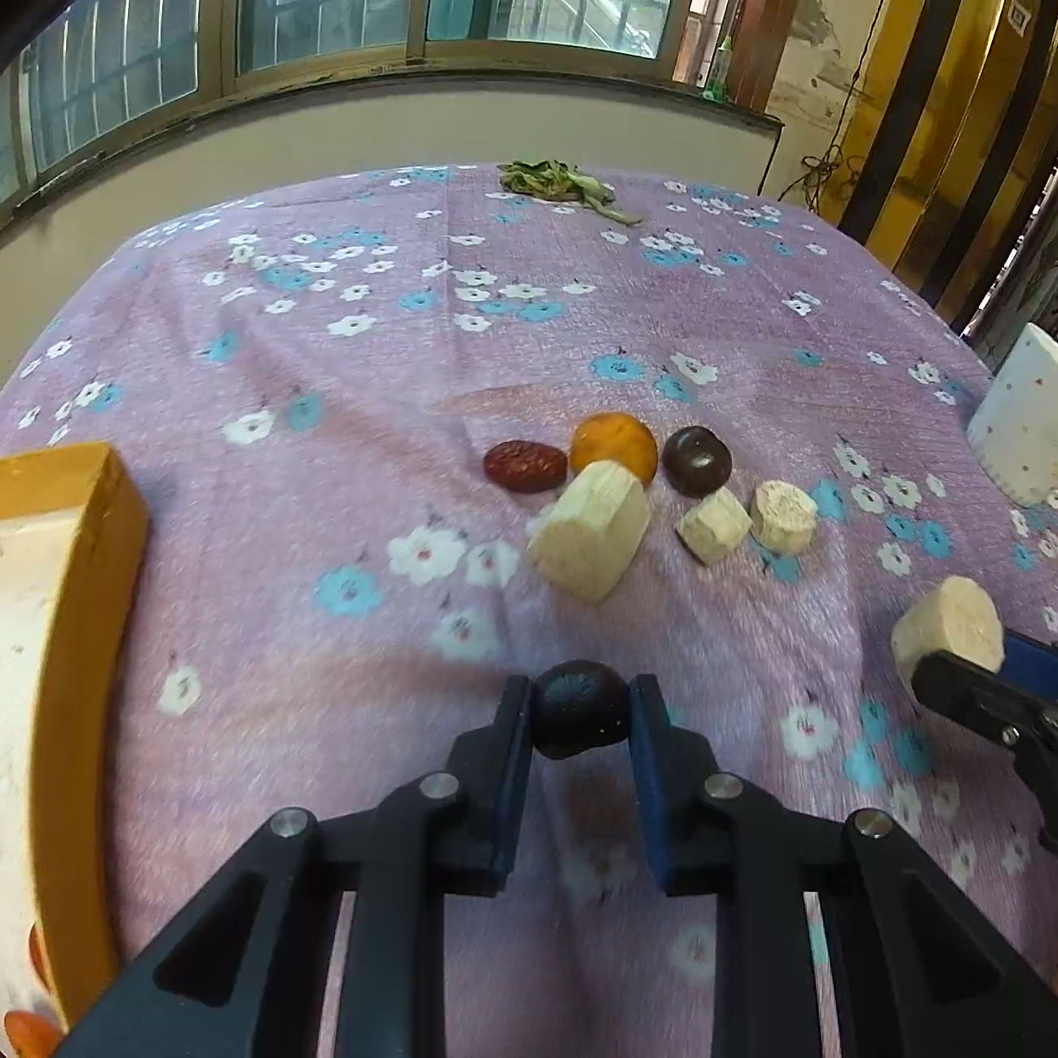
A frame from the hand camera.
pixel of the dark round fruit: column 579, row 718
orange fruit (x, y): column 614, row 445
can see the red date: YES
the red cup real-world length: Not in this picture
